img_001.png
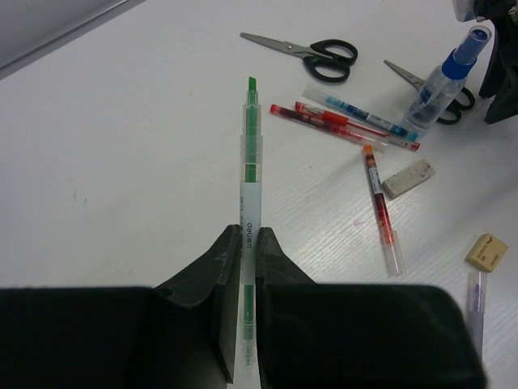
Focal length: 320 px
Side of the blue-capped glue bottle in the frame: right.
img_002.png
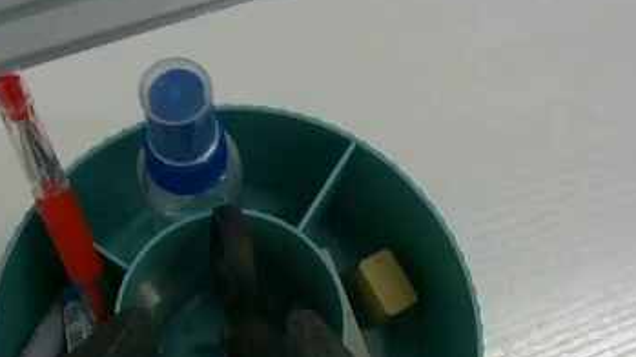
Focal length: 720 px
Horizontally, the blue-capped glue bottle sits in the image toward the left.
